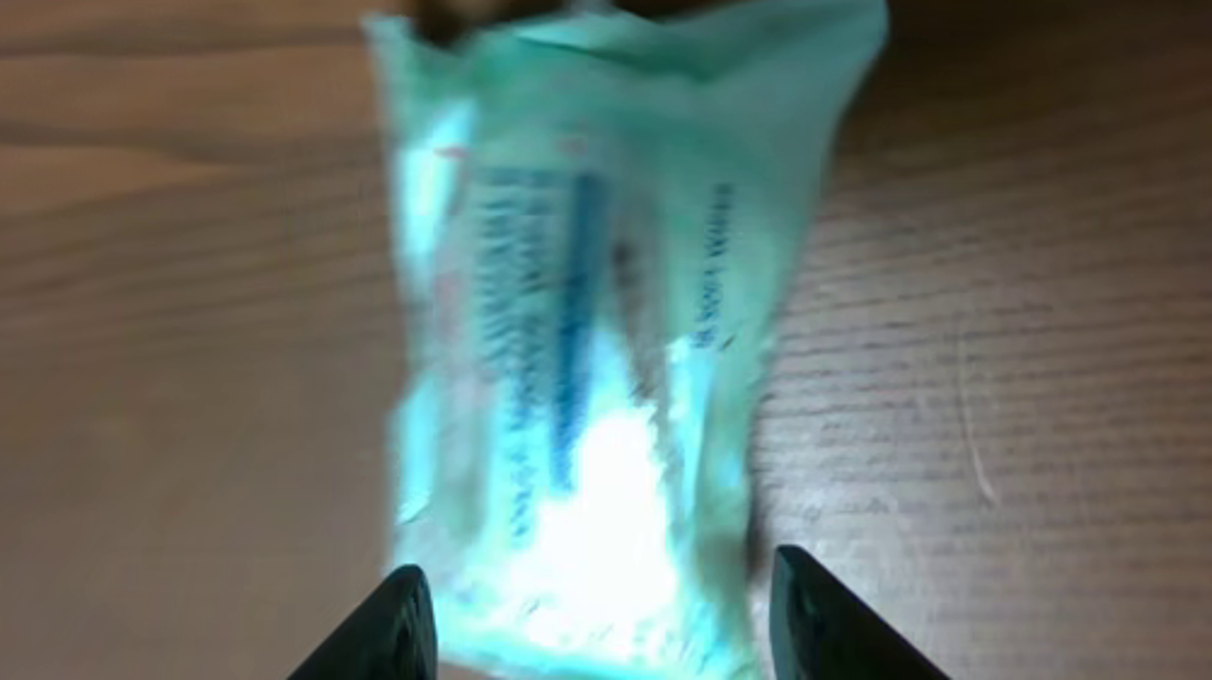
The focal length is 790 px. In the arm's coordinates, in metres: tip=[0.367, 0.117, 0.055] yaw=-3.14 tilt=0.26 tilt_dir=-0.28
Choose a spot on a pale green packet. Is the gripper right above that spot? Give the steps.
Pale green packet: pixel (613, 136)
Where the gripper would land: (624, 511)
Gap right in the picture ~ -0.004 m
Gap up in the picture ~ 0.054 m
Picture right, in the arm's axes = (cos(yaw), sin(yaw)) = (cos(-3.14), sin(-3.14)) = (-1.000, -0.002)
Picture up, in the arm's axes = (-sin(yaw), cos(yaw)) = (0.002, -1.000)
Move = gap right * picture right + gap up * picture up = -0.004 * (-1.000, -0.002) + 0.054 * (0.002, -1.000) = (0.004, -0.054) m
New position = tip + move = (0.367, 0.117) + (0.004, -0.054) = (0.371, 0.063) m
Distance to move = sqrt(0.004**2 + (-0.054)**2) = 0.054 m
Lined up (within 0.02 m)? 0.054 >= 0.02, so no
